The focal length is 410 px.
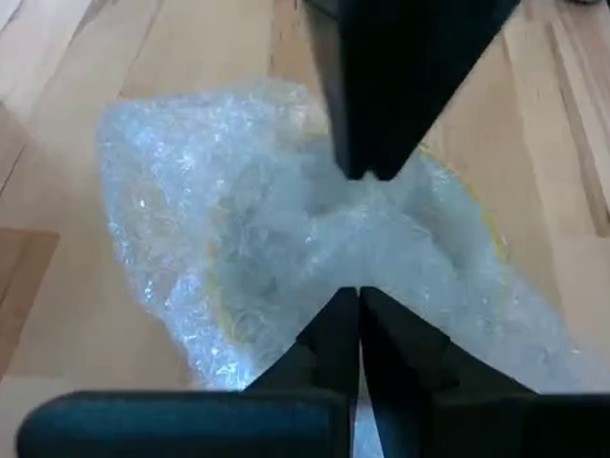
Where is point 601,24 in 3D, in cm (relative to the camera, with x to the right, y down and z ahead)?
(26.2, -18.0, 35.1)

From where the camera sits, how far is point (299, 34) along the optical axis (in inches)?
12.32

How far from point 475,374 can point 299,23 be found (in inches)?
12.49

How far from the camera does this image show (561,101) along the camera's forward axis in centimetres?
30.3

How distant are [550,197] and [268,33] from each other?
0.762 ft

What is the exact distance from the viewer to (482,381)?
59 mm

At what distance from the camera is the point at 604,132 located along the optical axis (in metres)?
0.292

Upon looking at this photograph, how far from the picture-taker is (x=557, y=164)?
0.274m

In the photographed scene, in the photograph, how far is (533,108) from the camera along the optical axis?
29.7cm

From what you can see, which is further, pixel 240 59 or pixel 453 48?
pixel 240 59

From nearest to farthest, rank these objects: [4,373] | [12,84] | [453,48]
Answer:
[453,48]
[4,373]
[12,84]

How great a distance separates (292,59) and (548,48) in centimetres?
21.2

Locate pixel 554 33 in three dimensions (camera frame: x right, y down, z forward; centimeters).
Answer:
(21.2, -16.6, 34.0)

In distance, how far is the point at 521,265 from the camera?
23.7cm

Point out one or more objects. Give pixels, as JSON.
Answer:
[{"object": "bubble wrap", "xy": [291, 255]}]

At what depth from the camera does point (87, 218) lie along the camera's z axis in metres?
0.231

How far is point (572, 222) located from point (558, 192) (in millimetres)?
22

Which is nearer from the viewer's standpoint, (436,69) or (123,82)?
(436,69)
